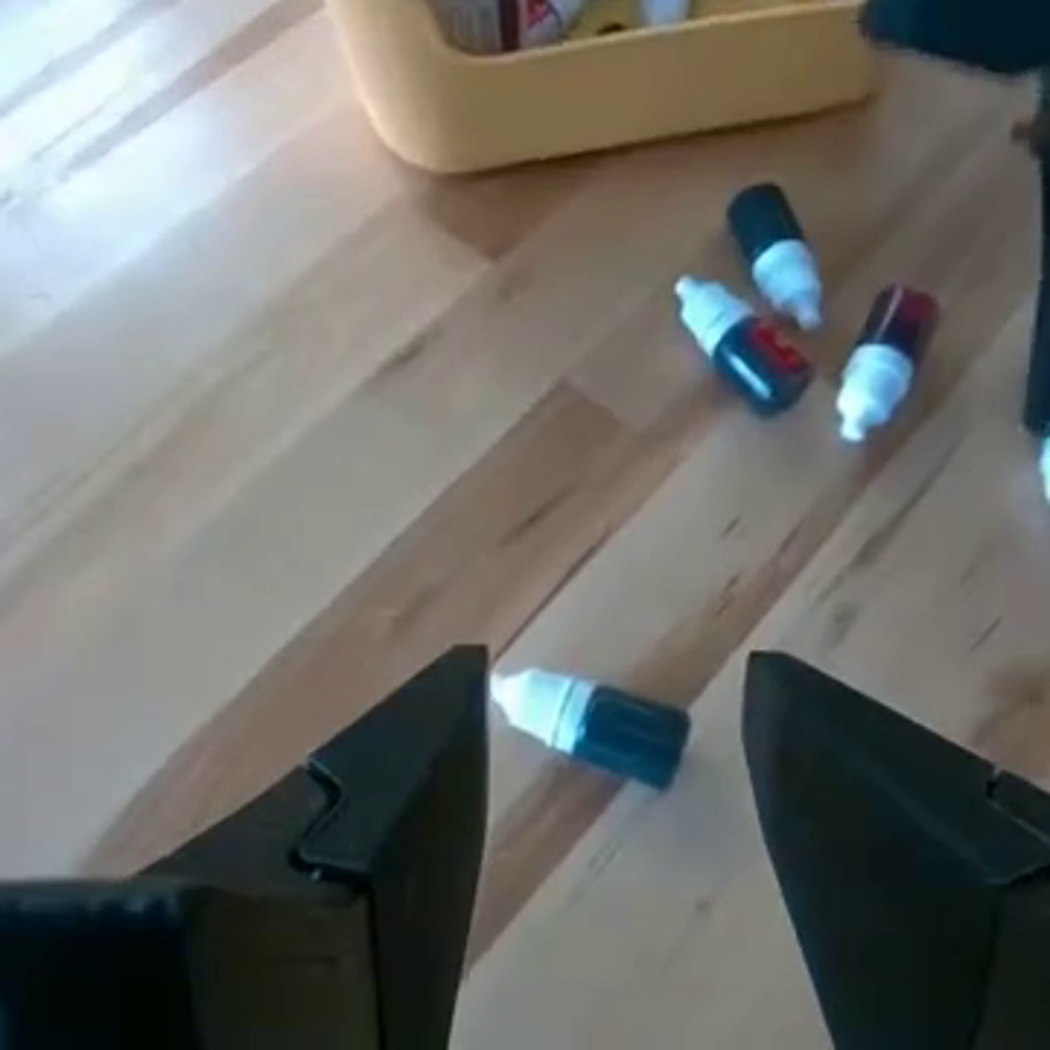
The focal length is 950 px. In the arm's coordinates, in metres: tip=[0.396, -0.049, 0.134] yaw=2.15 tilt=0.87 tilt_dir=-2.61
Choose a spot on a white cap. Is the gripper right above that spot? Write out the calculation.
White cap: at (538, 704)
Going straight down, the gripper lands at: (564, 884)
Error right in the image ~ -0.006 m
Error up in the image ~ 0.038 m
Image right, in the arm's axes = (cos(yaw), sin(yaw)) = (cos(2.15), sin(2.15)) = (-0.547, 0.837)
Image up, in the arm's axes = (-sin(yaw), cos(yaw)) = (-0.837, -0.547)
Move = error right * image right + error up * image up = -0.006 * (-0.547, 0.837) + 0.038 * (-0.837, -0.547) = (-0.029, -0.026) m
Goal = tip + move = (0.396, -0.049) + (-0.029, -0.026) = (0.367, -0.075) m
Length of the move = sqrt((-0.029)**2 + (-0.026)**2) = 0.039 m
Lined up (within 0.02 m)? 0.039 >= 0.02, so no
